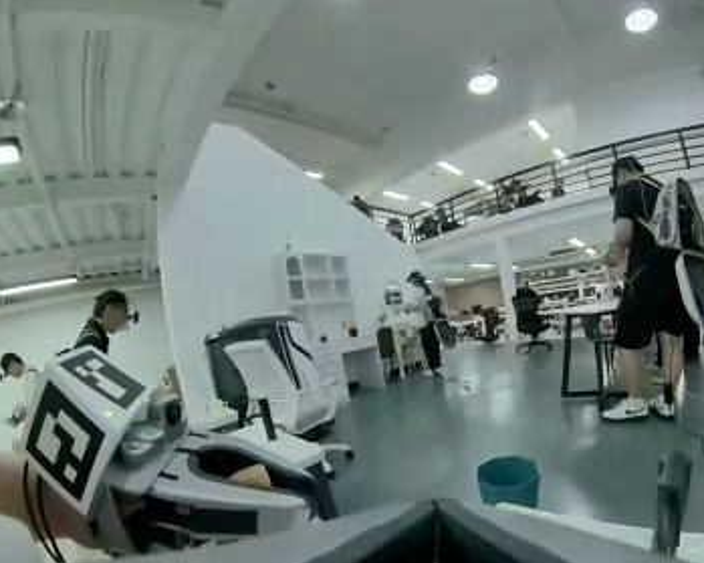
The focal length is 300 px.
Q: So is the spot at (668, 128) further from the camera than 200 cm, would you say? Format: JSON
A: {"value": true}
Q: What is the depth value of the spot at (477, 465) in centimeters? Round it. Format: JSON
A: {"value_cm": 145}
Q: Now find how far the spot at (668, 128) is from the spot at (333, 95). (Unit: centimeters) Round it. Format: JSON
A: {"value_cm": 687}
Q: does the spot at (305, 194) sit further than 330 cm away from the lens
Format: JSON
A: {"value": true}
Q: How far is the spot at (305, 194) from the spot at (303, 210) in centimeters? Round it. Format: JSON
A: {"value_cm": 27}
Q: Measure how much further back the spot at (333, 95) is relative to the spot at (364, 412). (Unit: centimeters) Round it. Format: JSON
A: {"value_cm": 379}
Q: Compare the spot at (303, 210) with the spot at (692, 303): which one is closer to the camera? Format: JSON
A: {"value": "spot at (692, 303)"}
